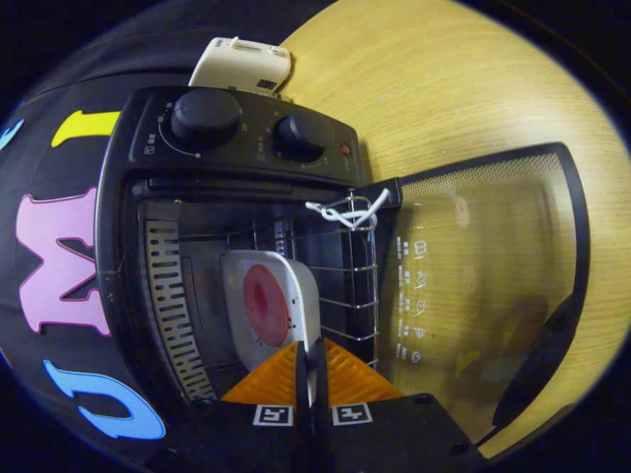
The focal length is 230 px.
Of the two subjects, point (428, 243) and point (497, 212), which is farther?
point (428, 243)

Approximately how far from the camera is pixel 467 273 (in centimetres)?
13.1

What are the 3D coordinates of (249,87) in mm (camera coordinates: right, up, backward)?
(-109, 287, -290)

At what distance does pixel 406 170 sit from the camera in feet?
0.573

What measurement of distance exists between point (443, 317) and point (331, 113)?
0.274 m

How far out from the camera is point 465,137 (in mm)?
129

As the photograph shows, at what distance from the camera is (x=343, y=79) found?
227 millimetres

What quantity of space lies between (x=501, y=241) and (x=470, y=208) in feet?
0.113

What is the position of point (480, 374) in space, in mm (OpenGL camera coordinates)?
(123, -115, -102)

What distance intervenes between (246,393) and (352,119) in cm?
27.7

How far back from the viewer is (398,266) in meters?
0.173

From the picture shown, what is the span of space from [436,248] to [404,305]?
57mm

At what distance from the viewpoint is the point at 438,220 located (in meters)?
0.150

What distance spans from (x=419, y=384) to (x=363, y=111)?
12.14 inches

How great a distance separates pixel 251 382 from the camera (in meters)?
0.080

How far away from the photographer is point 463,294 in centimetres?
13.1

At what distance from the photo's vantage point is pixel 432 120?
0.148m

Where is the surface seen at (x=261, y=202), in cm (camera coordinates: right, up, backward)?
(-3.0, 2.2, -12.3)

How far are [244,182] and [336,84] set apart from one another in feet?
0.807
